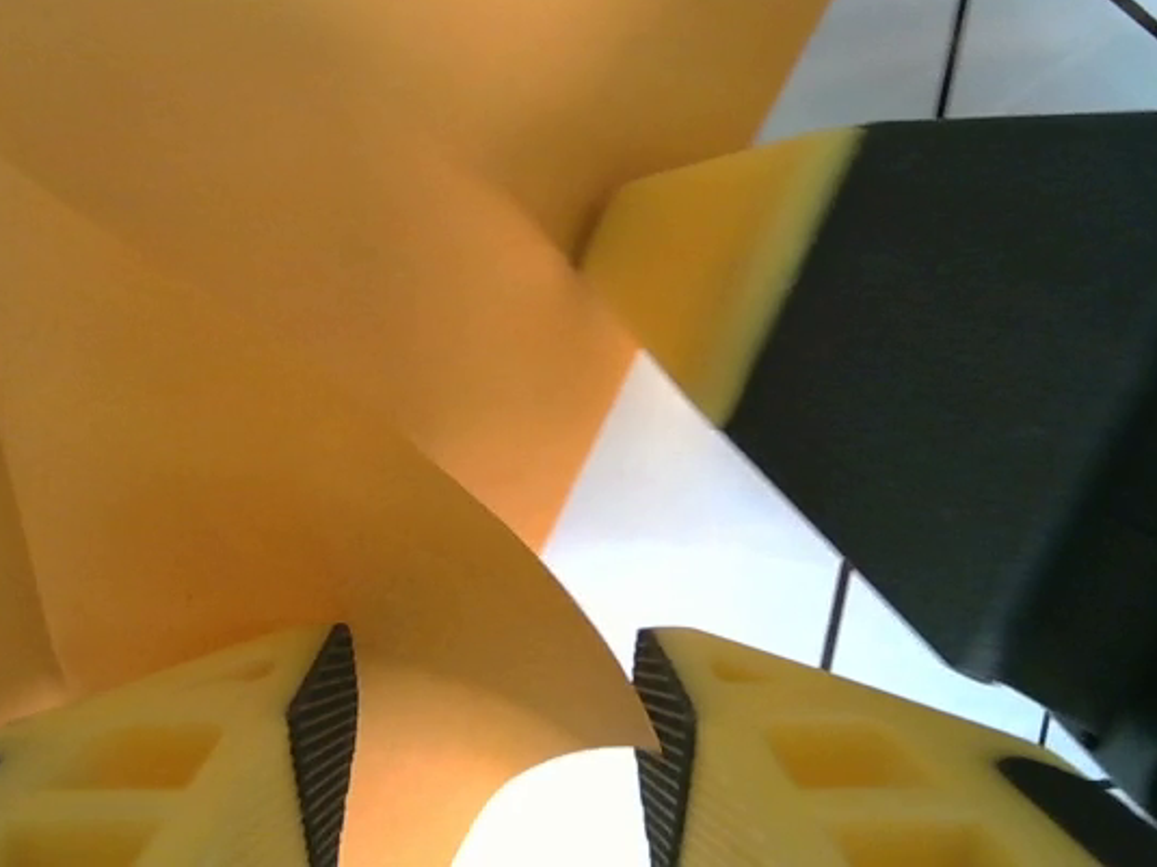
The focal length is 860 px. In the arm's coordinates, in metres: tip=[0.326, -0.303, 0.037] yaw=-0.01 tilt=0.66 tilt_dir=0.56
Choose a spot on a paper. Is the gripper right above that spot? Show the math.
Paper: at (295, 219)
Going straight down, the gripper lands at: (474, 649)
Gap right in the picture ≈ -0.011 m
Gap up in the picture ≈ 0.049 m
Picture right, in the arm's axes = (cos(yaw), sin(yaw)) = (cos(-0.01), sin(-0.01)) = (1.000, -0.010)
Picture up, in the arm's axes = (-sin(yaw), cos(yaw)) = (0.010, 1.000)
Move = gap right * picture right + gap up * picture up = -0.011 * (1.000, -0.010) + 0.049 * (0.010, 1.000) = (-0.011, 0.049) m
Goal = tip + move = (0.326, -0.303) + (-0.011, 0.049) = (0.315, -0.254) m
Distance to move = sqrt((-0.011)^2 + 0.049^2) = 0.050 m
Lined up (within 0.02 m)? 0.050 >= 0.02, so no
